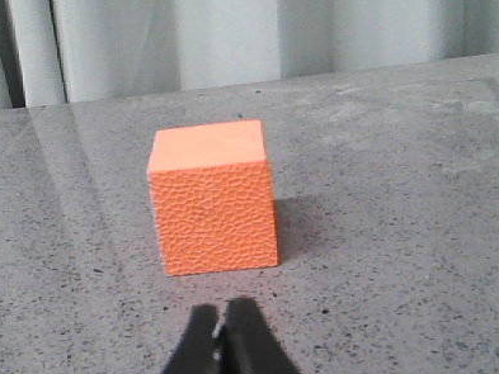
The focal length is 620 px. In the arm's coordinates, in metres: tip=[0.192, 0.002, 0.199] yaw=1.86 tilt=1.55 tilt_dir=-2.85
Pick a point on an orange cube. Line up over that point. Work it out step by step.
Orange cube: at (212, 212)
Going straight down, the gripper lands: below the image
Gap right in the image ≈ -0.017 m
Gap up in the image ≈ 0.184 m
Image right, in the arm's axes = (cos(yaw), sin(yaw)) = (cos(1.86), sin(1.86)) = (-0.285, 0.958)
Image up, in the arm's axes = (-sin(yaw), cos(yaw)) = (-0.958, -0.285)
Move = gap right × image right + gap up × image up = -0.017 × (-0.285, 0.958) + 0.184 × (-0.958, -0.285) = (-0.171, -0.069) m
Target = tip + move = (0.192, 0.002) + (-0.171, -0.069) = (0.021, -0.067) m
Length of the move = √((-0.171)² + (-0.069)²) = 0.184 m
Lined up already (within 0.02 m)? 0.184 ≥ 0.02, so no
